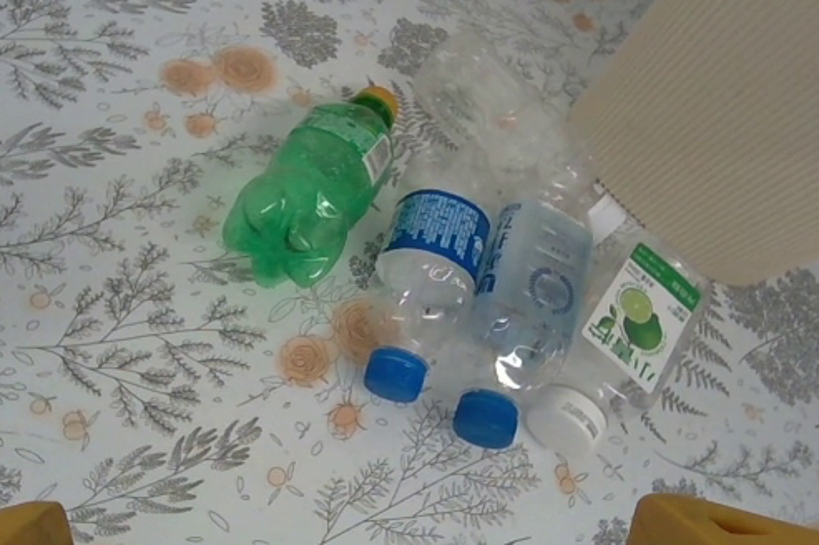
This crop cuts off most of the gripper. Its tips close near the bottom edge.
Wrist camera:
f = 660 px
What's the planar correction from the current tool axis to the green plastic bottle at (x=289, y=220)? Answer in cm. It's 2.7 cm to the left and 3.6 cm down.
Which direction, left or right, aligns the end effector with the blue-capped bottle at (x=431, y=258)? Easy: right.
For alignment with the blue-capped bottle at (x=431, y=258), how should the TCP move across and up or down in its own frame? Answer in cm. The in-plane displacement from the gripper axis to the blue-capped bottle at (x=431, y=258) amounts to 4.5 cm to the right and 6.3 cm down.
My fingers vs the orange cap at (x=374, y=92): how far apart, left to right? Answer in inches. 0.7 in to the right.
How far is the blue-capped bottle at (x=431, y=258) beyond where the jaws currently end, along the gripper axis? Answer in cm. Roughly 25.2 cm.
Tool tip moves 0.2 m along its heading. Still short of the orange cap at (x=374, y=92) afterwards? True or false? True
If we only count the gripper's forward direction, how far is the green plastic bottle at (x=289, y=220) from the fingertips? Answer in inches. Around 9.2 in forward.
